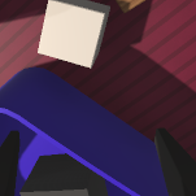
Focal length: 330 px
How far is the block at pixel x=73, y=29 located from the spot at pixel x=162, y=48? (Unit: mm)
77 millimetres.

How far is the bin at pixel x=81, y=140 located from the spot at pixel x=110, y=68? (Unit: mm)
73 millimetres.

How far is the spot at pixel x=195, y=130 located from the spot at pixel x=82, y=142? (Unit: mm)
111 millimetres.

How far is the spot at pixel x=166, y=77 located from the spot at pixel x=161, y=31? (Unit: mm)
37 millimetres.

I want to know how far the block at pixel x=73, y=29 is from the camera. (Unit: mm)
214 millimetres.

